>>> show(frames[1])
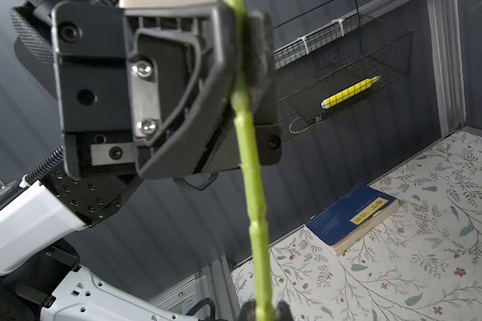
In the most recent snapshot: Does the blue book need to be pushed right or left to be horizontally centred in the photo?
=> left
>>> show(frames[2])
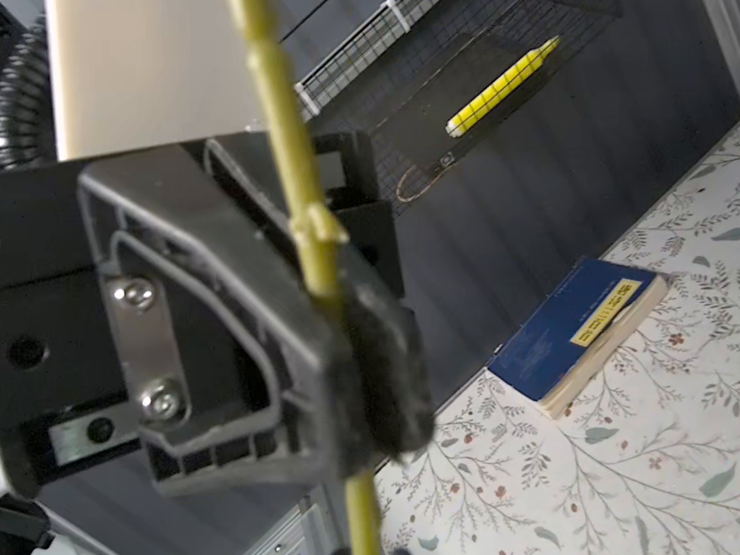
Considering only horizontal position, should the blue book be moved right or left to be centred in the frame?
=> left
